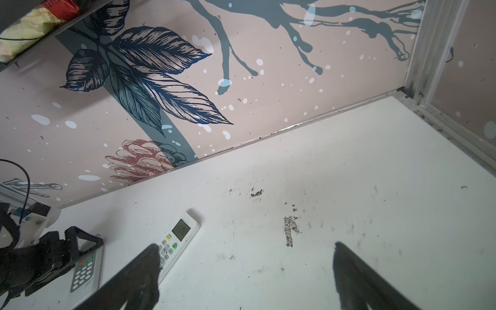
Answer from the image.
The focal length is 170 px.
The side offset from the fingertips to the white remote control @ (x=178, y=237) works out to 0.13 m to the left.
Along where the gripper points, the separation between its tips and the white remote control @ (x=178, y=237) is 0.17 m.
